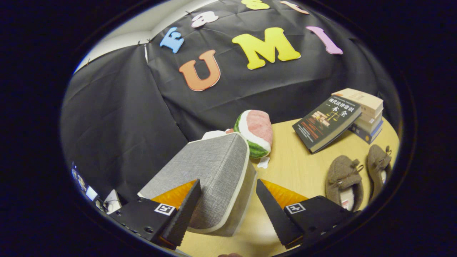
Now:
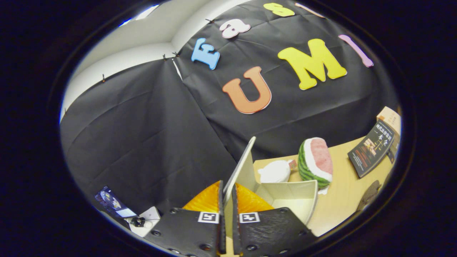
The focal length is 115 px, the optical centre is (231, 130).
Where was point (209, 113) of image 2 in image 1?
[164, 91]
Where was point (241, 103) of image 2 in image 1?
[193, 81]
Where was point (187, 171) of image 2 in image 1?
[141, 147]
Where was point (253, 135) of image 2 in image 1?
[202, 111]
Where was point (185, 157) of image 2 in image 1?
[139, 133]
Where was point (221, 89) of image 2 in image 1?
[178, 69]
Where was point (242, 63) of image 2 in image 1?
[201, 47]
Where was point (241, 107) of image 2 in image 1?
[192, 85]
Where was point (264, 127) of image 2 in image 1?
[211, 103]
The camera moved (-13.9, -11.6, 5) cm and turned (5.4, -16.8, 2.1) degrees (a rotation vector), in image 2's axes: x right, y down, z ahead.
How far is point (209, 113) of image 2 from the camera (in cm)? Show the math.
Same point in image 1: (164, 91)
Lens distortion: too large to triangulate
Depth by eye ≈ 96.8 cm
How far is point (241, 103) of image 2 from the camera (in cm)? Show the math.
Same point in image 1: (193, 81)
Lens distortion: too large to triangulate
Depth by eye ≈ 81.3 cm
